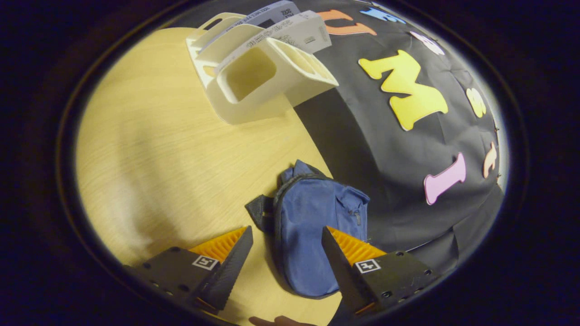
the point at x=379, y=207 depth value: 21.9 in.
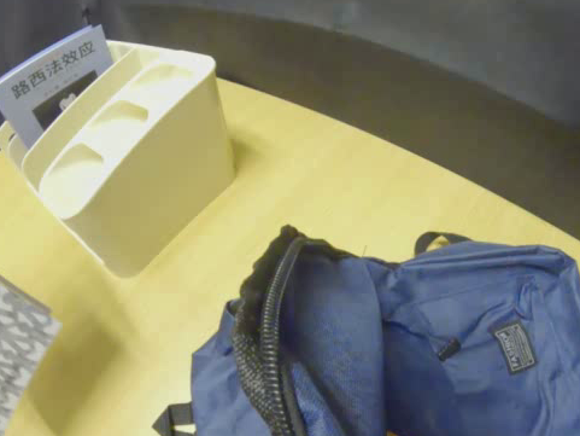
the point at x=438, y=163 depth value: 18.7 in.
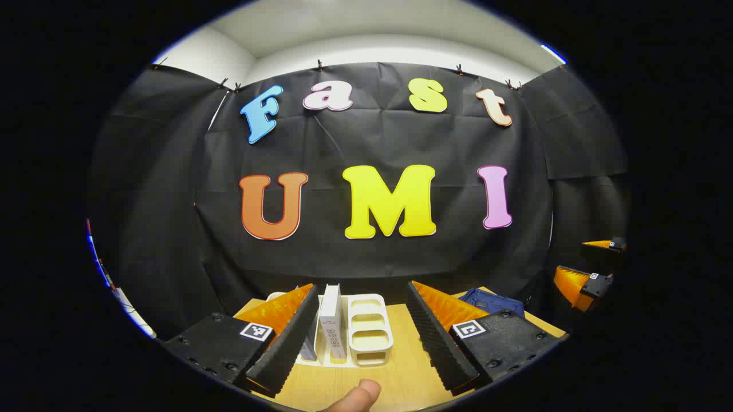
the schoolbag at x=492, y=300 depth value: 18.0 in.
